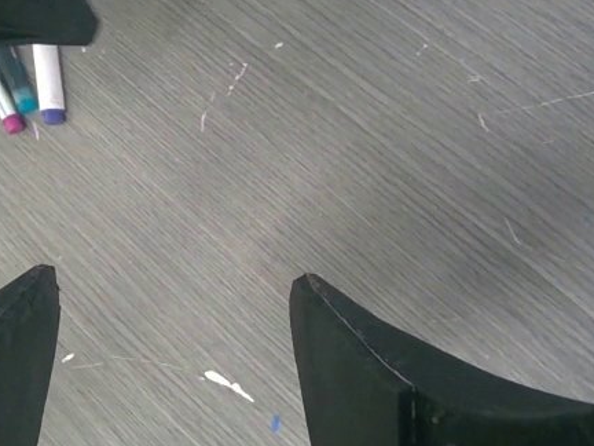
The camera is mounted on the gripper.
the spot at pixel (x=124, y=13) depth from viewpoint (cm): 29.1
the spot at pixel (x=519, y=263) depth estimate (cm): 27.0
the spot at pixel (x=128, y=381) distance from lens (cm): 30.0
the spot at pixel (x=77, y=193) distance from lens (cm): 29.9
the spot at pixel (x=215, y=329) depth from viewpoint (cm): 29.2
